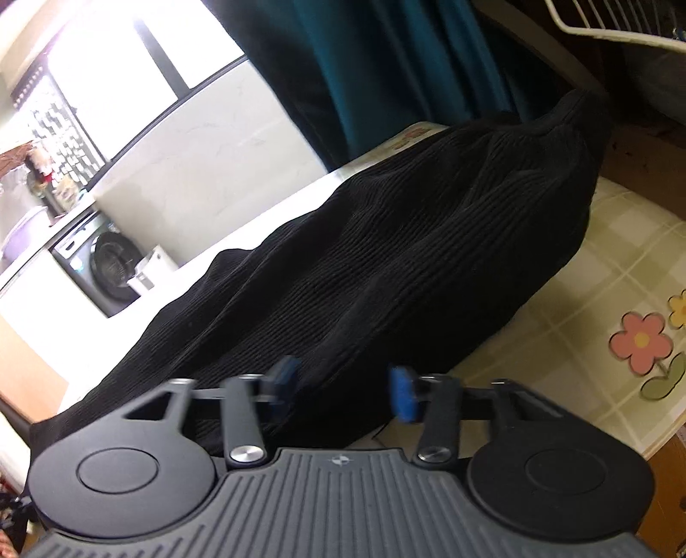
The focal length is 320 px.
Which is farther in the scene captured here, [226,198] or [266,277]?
[226,198]

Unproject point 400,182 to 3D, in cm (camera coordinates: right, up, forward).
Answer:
(4.2, 8.6, 24.7)

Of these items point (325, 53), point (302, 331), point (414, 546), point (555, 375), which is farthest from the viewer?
point (325, 53)

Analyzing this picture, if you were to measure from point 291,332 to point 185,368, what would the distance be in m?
0.118

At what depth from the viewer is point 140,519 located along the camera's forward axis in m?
0.034

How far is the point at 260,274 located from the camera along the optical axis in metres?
0.287

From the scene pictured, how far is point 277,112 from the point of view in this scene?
173.9 centimetres

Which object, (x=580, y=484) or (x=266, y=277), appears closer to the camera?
(x=580, y=484)

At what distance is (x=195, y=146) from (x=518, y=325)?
209.5 cm

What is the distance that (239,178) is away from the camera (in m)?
1.929

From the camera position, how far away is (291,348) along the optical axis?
0.225m

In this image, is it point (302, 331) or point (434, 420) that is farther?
point (302, 331)

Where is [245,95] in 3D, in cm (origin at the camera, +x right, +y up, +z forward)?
(-61.9, 116.9, 161.9)

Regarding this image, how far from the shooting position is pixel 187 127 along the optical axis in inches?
64.37

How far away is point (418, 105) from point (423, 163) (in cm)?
37.6

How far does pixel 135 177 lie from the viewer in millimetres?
1710

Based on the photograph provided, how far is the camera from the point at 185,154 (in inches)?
68.09

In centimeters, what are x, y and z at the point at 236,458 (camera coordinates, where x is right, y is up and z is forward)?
(-2.3, -3.4, 5.6)

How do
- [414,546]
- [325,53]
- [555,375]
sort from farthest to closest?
[325,53], [555,375], [414,546]

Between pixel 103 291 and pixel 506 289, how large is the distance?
211.2 centimetres

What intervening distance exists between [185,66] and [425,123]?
5.933 feet

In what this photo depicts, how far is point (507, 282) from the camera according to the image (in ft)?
0.436

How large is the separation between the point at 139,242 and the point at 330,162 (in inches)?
80.99
